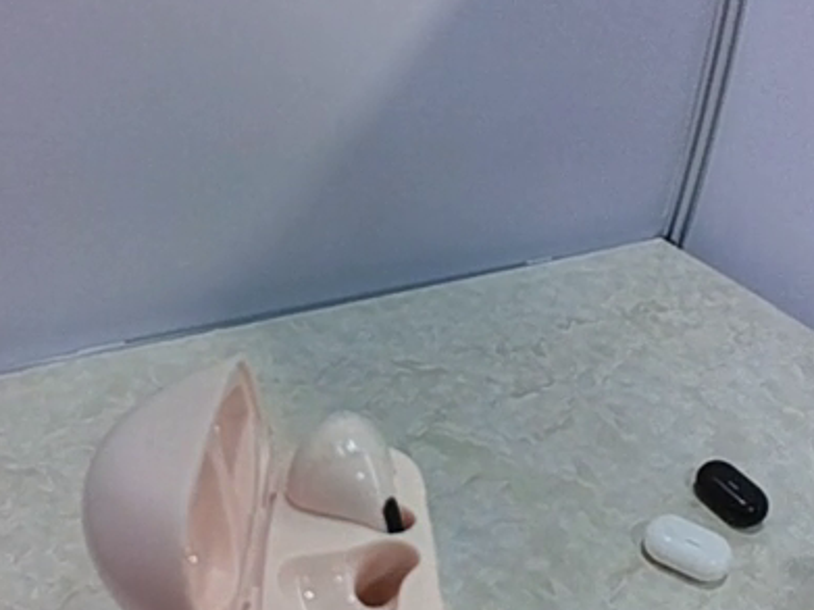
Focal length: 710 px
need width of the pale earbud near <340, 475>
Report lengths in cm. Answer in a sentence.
The physical width of the pale earbud near <340, 475> comes out to 1.3 cm.
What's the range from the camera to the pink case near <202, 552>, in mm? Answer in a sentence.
The range from the camera to the pink case near <202, 552> is 69 mm.
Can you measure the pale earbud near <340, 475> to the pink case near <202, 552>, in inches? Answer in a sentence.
The segment joining the pale earbud near <340, 475> and the pink case near <202, 552> has a length of 0.9 in.
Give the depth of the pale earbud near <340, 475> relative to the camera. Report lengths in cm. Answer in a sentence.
From where the picture was taken, the pale earbud near <340, 475> is about 8.5 cm away.
